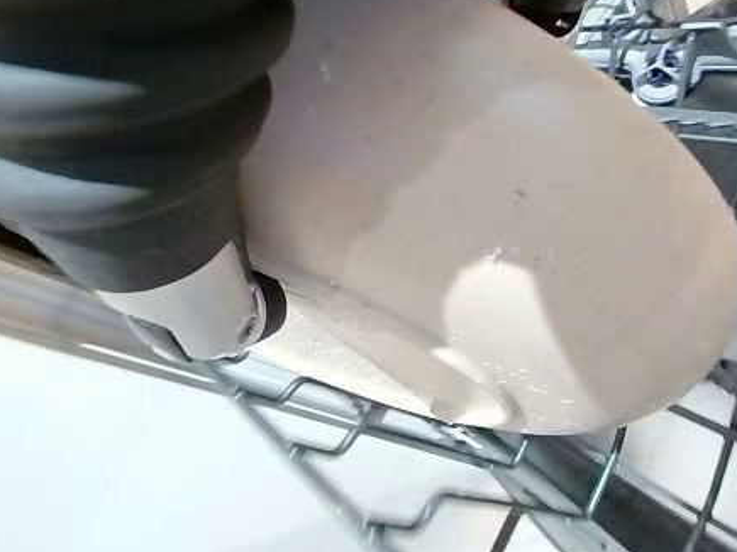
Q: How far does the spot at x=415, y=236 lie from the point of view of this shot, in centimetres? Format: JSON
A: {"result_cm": 10.1}
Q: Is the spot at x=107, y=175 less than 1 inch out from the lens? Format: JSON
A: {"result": false}
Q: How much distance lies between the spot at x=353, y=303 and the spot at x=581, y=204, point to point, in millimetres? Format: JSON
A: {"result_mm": 48}
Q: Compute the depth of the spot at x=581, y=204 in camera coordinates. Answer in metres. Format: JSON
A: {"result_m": 0.094}
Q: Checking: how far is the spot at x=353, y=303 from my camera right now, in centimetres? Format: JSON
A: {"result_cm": 11.4}
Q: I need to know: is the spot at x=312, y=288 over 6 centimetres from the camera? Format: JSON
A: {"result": true}
